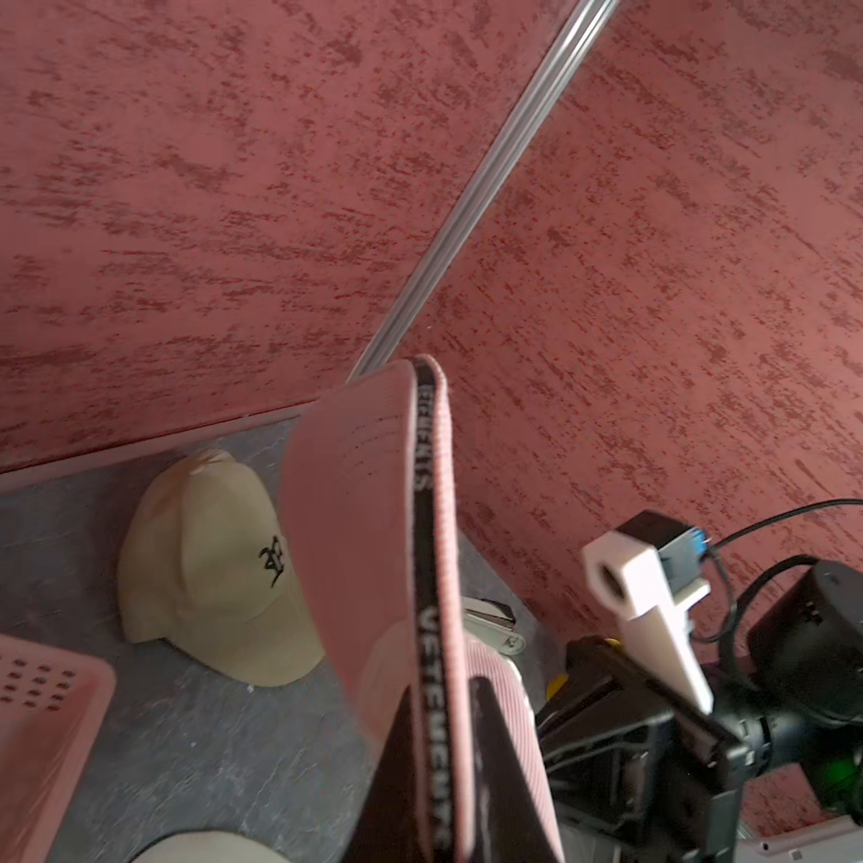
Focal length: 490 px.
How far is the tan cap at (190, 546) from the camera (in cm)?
45.0
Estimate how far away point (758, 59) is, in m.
0.61
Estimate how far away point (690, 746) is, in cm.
22.7
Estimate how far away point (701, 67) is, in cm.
63.6
